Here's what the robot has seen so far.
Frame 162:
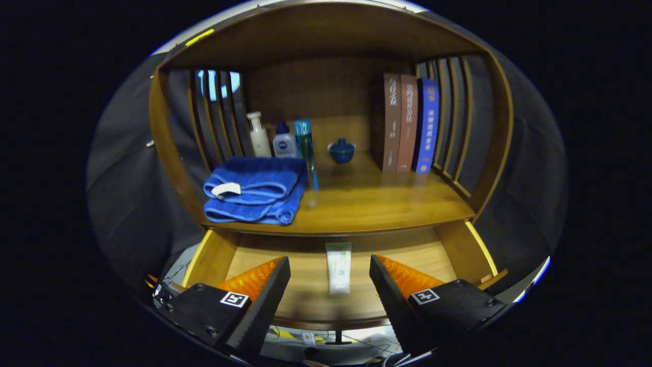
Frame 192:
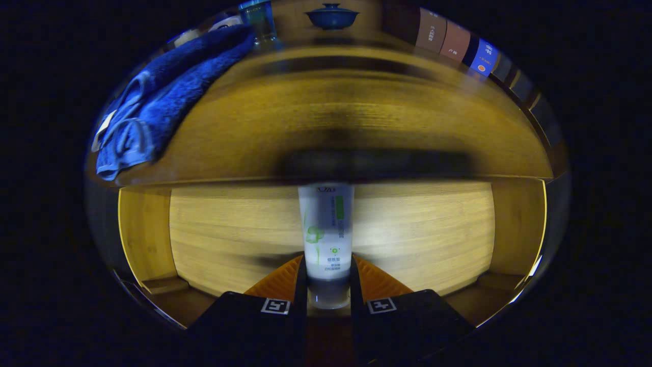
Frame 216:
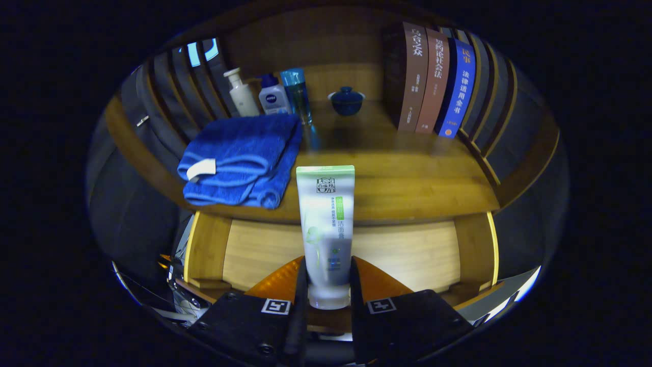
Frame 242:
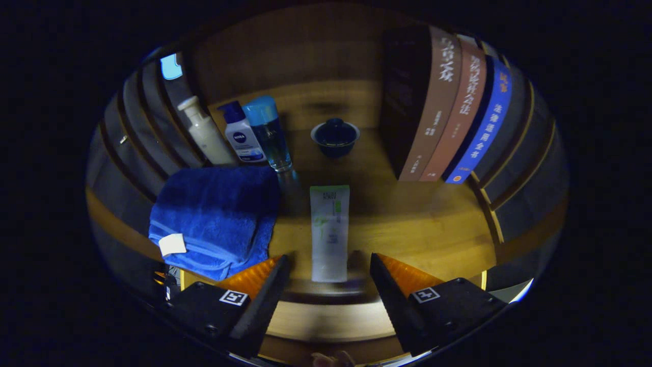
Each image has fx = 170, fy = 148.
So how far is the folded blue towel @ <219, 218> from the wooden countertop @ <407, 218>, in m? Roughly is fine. 0.23
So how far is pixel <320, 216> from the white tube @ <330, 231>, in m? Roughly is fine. 0.03
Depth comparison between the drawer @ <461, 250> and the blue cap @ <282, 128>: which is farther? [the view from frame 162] blue cap
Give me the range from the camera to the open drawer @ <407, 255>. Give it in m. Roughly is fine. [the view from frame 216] 0.26
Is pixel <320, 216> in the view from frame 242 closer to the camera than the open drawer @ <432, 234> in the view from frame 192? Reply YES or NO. NO
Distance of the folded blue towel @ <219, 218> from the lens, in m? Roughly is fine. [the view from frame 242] 0.15
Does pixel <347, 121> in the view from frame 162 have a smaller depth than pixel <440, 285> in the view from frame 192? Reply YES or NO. NO
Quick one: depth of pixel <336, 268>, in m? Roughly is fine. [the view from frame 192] 0.11
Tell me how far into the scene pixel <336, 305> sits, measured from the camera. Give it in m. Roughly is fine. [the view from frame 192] 0.11
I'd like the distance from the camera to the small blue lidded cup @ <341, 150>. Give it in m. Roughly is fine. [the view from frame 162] 0.40
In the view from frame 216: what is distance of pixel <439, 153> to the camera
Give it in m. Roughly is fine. 0.24
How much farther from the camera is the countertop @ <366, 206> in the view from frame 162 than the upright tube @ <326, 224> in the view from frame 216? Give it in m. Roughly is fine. 0.18
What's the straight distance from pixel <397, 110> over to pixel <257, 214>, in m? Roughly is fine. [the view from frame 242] 0.24
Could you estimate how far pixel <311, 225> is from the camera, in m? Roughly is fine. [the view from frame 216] 0.11
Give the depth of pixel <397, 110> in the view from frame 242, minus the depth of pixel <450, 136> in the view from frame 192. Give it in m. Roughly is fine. 0.04
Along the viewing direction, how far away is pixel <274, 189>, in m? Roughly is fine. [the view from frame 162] 0.26
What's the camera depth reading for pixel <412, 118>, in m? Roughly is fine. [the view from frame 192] 0.16
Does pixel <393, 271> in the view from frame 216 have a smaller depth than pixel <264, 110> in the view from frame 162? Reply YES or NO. YES
